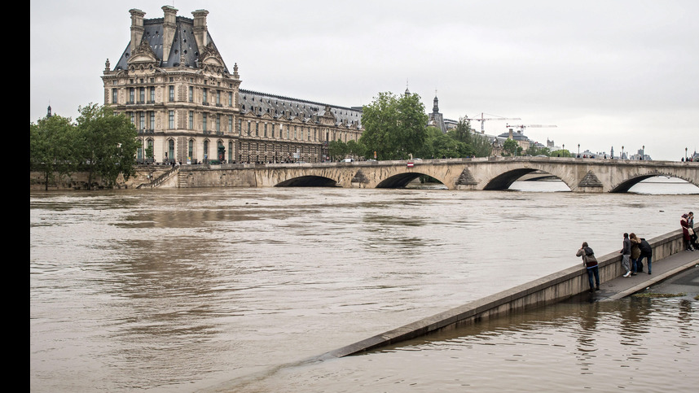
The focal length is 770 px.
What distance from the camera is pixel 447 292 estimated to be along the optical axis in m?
16.4

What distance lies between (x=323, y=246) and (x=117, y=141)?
56.6m

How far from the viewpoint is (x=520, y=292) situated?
1387 cm

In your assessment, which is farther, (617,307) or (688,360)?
(617,307)

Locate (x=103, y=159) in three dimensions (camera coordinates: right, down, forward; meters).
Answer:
(-24.09, -3.60, 75.62)

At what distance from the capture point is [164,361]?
35.3 ft

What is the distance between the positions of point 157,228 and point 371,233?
29.8ft

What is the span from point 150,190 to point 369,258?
57260 mm

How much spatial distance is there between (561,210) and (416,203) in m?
11.1

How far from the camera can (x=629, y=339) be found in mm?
12142

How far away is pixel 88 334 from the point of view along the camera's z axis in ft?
41.0

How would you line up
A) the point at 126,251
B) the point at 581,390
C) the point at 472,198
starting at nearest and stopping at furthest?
the point at 581,390
the point at 126,251
the point at 472,198

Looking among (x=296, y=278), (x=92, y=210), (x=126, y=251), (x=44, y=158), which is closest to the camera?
(x=296, y=278)

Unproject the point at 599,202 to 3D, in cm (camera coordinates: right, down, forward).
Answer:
(1758, 40, 5348)

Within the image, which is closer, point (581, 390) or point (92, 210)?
point (581, 390)

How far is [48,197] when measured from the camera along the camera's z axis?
194 ft

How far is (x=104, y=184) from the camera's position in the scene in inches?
3090

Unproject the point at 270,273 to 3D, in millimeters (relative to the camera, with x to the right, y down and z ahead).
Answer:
(-1976, 1927, 19113)

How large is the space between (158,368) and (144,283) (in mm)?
7521

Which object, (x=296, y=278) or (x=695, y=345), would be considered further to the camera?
(x=296, y=278)

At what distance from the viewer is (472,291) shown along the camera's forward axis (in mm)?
16442

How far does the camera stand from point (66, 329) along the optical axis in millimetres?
12834

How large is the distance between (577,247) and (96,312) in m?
15.9
